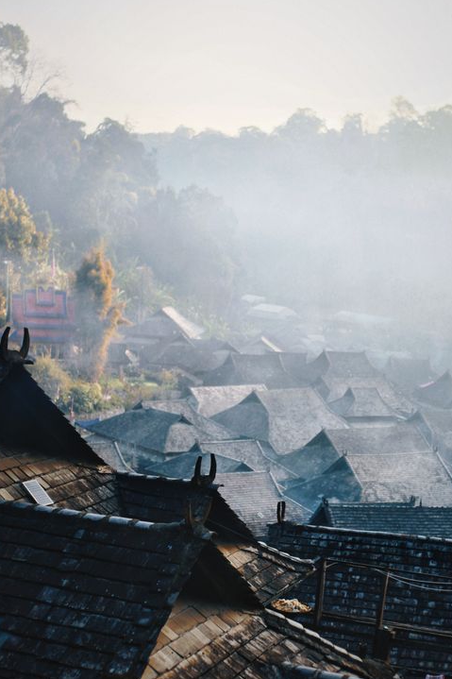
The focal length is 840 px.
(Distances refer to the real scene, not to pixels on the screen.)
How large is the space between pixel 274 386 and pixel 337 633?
4916cm

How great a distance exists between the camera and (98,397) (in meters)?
54.0

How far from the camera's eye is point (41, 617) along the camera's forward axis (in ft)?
21.7

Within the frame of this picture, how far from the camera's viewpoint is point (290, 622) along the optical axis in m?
8.61

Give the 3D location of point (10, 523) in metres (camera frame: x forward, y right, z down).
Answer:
(7.42, -1.89, 1.62)

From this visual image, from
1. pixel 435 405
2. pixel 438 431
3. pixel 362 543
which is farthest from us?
pixel 435 405

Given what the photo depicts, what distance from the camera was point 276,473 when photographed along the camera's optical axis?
40.4m

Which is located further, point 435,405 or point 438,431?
point 435,405

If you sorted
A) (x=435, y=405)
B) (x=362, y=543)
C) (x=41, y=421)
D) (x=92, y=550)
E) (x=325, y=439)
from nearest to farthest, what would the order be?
(x=92, y=550), (x=41, y=421), (x=362, y=543), (x=325, y=439), (x=435, y=405)

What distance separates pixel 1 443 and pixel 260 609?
3.70 meters

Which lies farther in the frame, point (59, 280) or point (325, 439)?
point (59, 280)

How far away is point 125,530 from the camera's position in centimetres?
708

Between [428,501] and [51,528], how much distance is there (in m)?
29.8

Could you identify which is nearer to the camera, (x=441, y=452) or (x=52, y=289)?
(x=441, y=452)

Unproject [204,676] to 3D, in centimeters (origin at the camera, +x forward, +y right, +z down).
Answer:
(712, -18, 284)

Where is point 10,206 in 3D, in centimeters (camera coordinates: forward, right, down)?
(5659, -1454, -899)

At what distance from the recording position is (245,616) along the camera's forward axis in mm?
8449

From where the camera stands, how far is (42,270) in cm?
6738

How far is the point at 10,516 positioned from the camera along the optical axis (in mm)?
7494

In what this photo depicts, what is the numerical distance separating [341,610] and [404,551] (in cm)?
175

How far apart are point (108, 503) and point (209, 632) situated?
318 centimetres

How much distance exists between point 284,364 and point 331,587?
52.1 metres

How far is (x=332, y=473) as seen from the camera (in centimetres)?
3650
